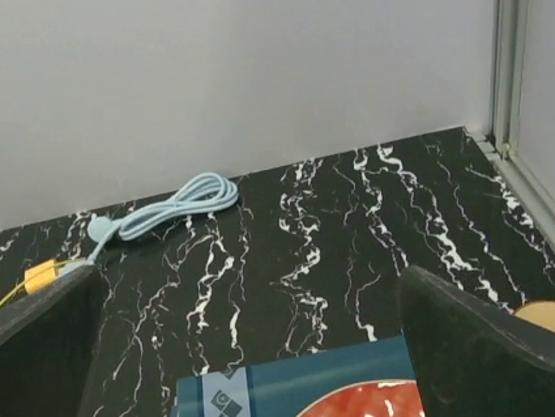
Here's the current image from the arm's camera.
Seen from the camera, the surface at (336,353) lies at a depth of 50.3cm.
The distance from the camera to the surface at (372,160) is 74.0cm.
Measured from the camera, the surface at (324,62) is 68.3cm away.
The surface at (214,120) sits 72.5cm from the camera.
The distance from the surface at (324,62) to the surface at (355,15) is 7.1cm.
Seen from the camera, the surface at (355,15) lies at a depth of 64.7cm.
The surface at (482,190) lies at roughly 64.2cm from the camera.
